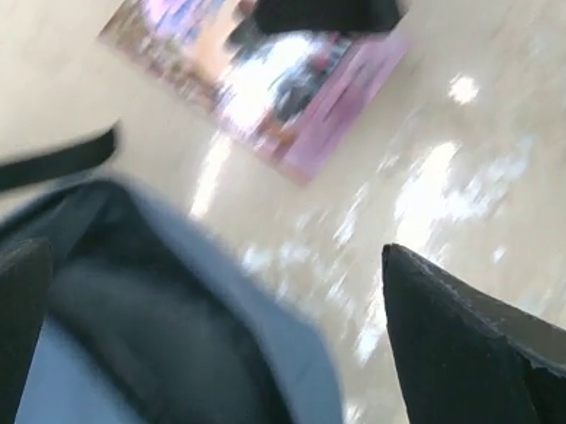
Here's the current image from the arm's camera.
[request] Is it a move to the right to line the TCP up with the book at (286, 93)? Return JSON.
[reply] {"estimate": true}
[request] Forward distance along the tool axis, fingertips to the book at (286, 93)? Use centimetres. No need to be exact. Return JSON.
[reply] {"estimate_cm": 24}
